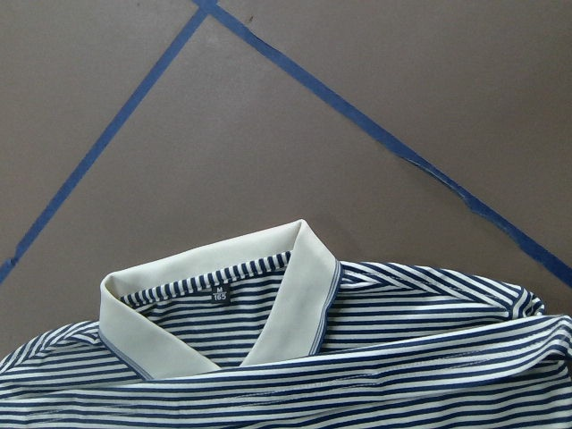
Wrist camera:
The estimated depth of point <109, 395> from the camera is 30 cm.
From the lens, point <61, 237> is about 34 cm away.
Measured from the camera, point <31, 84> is 36 cm away.
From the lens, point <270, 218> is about 31 cm away.
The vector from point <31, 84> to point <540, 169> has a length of 41 cm.
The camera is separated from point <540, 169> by 28 cm.
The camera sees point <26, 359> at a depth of 32 cm.
